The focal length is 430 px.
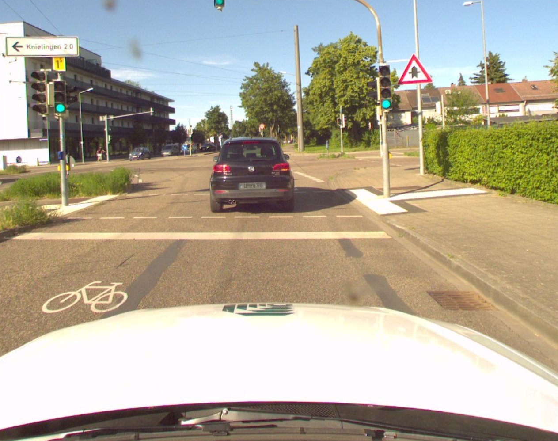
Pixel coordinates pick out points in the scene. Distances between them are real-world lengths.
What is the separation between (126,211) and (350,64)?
112 feet

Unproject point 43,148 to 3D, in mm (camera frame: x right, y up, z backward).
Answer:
(-27690, 8228, -48037)

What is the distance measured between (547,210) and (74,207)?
32.9ft

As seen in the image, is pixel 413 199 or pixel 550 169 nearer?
pixel 550 169

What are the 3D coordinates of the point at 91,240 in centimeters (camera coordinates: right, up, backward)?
(-300, -31, -681)

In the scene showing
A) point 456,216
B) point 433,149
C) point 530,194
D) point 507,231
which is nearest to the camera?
point 507,231

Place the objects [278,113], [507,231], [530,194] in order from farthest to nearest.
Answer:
[278,113] → [530,194] → [507,231]

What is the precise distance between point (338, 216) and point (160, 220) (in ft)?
11.7

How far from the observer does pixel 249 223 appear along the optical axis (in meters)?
8.11

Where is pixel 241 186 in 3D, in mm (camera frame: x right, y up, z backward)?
(-782, 689, -8738)

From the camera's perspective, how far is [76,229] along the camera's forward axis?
7630mm

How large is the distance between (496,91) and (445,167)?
190 feet

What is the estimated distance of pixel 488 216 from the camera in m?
7.67

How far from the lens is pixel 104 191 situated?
13112mm

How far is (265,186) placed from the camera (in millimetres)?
8512

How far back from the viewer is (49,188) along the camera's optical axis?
42.9ft

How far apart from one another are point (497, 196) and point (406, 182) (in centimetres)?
383

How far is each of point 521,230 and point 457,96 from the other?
50934mm

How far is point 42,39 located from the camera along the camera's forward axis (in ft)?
32.0

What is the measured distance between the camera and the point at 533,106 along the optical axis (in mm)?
59571

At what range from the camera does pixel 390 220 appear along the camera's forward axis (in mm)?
7978

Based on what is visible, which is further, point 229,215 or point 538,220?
point 229,215

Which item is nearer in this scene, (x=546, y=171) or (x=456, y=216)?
(x=456, y=216)
